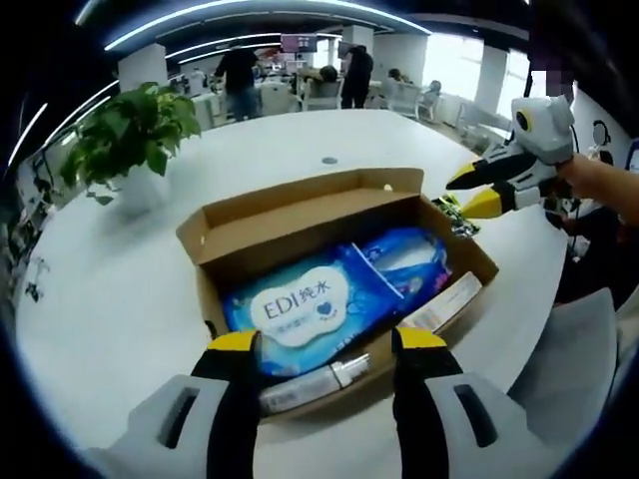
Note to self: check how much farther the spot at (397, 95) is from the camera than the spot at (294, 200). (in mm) 1995 mm
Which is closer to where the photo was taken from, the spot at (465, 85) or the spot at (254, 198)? the spot at (254, 198)
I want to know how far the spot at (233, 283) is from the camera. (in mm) 212 mm
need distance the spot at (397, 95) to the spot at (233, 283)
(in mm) 3161 mm
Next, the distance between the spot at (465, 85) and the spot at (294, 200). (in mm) 5366 mm
